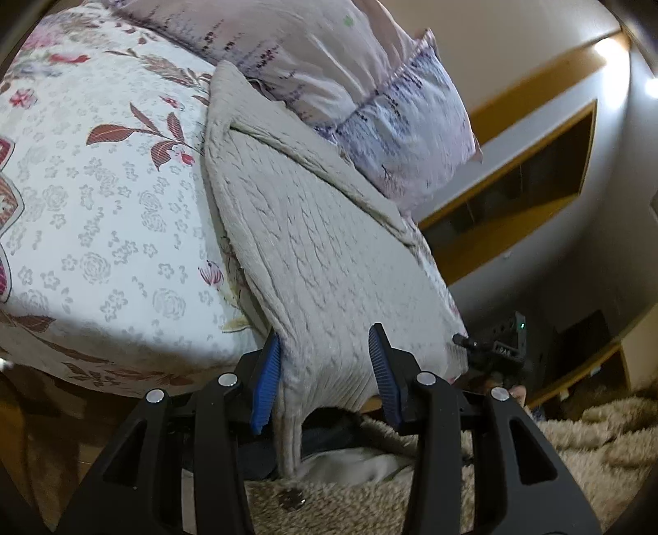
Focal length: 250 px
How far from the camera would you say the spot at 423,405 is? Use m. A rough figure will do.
0.07 meters
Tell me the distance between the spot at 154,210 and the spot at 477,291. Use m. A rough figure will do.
2.58 meters
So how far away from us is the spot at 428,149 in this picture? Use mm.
588 millimeters
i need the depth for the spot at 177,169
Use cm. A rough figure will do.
13 centimeters
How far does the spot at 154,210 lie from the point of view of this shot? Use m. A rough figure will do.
0.10 meters
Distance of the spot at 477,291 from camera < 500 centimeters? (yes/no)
yes
